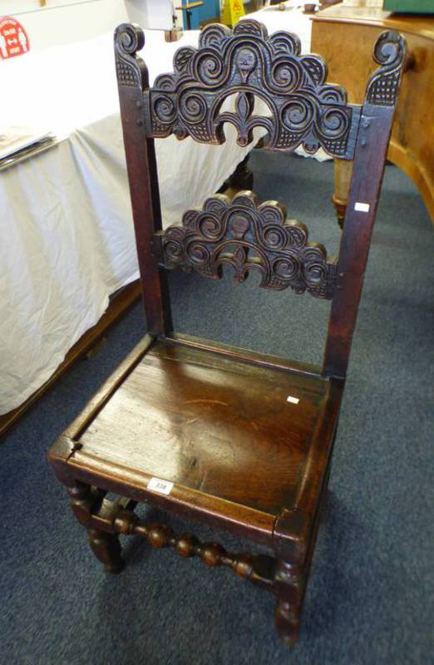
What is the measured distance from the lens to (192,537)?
84 centimetres

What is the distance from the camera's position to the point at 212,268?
2.86 ft

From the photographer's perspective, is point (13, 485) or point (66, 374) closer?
point (13, 485)

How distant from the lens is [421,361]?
1.52 m

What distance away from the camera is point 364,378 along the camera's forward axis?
1465 millimetres

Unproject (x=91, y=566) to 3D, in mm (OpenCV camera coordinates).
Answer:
(-275, 511, 1052)

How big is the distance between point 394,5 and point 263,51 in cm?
80

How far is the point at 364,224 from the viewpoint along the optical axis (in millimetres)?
725

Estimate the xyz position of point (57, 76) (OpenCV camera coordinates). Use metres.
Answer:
(-0.60, -0.96, 1.80)

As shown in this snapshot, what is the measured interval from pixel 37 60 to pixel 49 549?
2.00 m

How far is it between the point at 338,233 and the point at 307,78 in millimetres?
1584

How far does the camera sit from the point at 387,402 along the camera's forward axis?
1.39m

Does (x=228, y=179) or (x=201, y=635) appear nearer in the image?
(x=201, y=635)

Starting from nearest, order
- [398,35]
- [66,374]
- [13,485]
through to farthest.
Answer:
[398,35]
[13,485]
[66,374]

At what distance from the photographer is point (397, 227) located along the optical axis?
2.21 metres

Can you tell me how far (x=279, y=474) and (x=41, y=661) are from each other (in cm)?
61

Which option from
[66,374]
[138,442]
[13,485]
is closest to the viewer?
[138,442]

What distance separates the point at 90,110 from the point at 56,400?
87 centimetres

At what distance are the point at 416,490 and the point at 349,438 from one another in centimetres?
20

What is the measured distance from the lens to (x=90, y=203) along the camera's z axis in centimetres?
136

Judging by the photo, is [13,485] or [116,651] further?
[13,485]

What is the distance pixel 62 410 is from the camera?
1.40 meters

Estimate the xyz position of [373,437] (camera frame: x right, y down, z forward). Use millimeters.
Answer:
(420, 282, 1290)
